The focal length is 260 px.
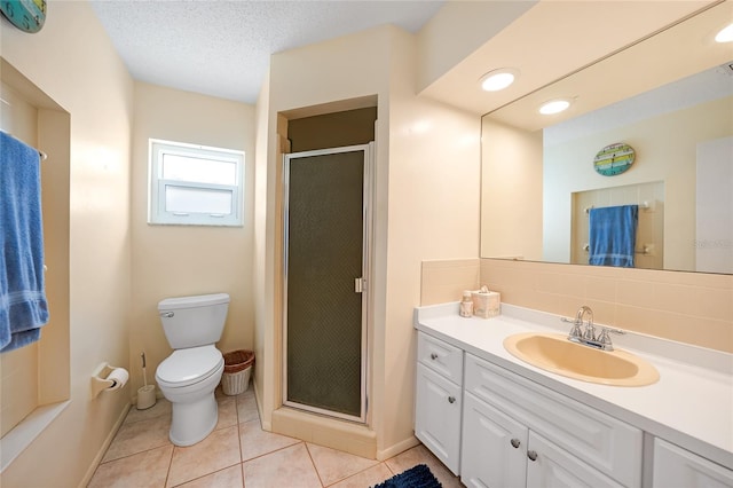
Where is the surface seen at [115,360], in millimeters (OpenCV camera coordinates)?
(-1637, 757, 1712)

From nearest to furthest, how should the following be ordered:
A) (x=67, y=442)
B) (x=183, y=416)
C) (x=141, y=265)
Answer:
(x=67, y=442) < (x=183, y=416) < (x=141, y=265)

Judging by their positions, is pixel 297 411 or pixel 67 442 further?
pixel 297 411

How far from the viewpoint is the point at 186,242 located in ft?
6.99

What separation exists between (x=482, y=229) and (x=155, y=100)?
8.64 feet

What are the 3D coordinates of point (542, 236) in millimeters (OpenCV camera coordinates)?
(1032, -44, 1543)

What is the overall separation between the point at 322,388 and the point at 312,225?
1.07m

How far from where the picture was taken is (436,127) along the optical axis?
5.26ft

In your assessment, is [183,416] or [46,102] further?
[183,416]

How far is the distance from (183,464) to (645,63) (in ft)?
9.86

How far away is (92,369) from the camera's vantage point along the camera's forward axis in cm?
142

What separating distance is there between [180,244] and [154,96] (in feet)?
3.78

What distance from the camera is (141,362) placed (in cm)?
202

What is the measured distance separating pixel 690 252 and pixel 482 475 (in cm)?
126

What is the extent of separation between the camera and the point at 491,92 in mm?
1491

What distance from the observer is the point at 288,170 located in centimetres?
173

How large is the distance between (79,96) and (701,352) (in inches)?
115

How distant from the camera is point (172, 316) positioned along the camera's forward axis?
1922 millimetres

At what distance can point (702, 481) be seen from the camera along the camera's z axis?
637 millimetres

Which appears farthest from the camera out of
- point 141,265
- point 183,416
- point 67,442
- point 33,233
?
point 141,265

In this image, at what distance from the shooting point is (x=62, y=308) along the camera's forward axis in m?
1.22

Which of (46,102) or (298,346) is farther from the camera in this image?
(298,346)

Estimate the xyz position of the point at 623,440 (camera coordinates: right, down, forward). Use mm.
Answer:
(732, 559, 748)
